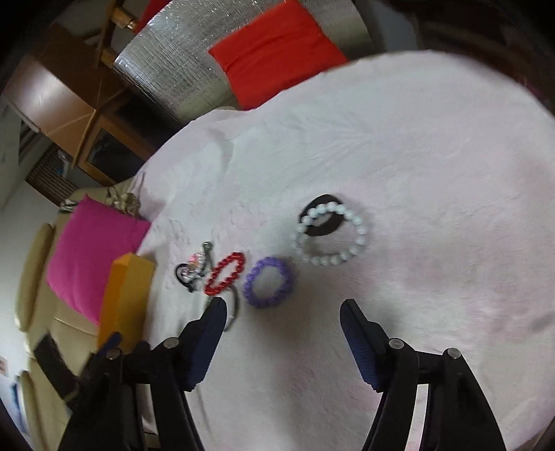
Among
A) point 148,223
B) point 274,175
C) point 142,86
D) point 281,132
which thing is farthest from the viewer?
point 142,86

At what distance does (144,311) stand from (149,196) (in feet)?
1.361

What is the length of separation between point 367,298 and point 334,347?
0.152 feet

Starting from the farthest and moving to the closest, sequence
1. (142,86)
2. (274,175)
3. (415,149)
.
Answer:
(142,86) → (274,175) → (415,149)

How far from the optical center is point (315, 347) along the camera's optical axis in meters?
0.157

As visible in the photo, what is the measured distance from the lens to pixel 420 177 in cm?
16.4

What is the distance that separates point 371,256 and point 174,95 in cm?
106.3

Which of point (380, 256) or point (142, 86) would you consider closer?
point (380, 256)

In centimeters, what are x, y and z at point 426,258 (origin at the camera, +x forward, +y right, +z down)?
(13.8, 11.3, 1.1)

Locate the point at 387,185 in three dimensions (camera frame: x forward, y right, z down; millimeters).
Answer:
(180, 101, -56)

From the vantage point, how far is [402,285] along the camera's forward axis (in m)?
0.141

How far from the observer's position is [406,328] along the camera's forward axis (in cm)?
12.6

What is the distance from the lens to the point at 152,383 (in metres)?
0.050

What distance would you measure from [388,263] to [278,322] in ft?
0.358

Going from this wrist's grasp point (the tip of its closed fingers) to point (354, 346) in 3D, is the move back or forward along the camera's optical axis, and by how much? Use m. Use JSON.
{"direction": "back", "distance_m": 0.042}

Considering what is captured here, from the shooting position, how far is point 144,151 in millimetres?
750

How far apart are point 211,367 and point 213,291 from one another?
0.302 feet

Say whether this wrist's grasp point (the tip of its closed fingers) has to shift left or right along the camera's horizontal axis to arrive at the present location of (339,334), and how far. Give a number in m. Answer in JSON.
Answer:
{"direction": "right", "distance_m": 0.045}

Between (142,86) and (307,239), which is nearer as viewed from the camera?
(307,239)

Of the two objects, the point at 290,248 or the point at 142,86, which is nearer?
the point at 290,248

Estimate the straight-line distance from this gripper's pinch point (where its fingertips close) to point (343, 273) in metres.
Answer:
0.069

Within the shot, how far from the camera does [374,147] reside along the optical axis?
0.675ft

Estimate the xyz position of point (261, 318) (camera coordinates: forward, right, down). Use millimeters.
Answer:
(198, -19, 71)

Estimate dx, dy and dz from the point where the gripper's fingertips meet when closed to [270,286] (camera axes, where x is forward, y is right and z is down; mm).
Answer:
(79, -12, 5)

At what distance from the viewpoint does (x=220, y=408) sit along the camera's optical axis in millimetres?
175

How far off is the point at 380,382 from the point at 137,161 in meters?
1.128

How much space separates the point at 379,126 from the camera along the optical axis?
0.218 meters
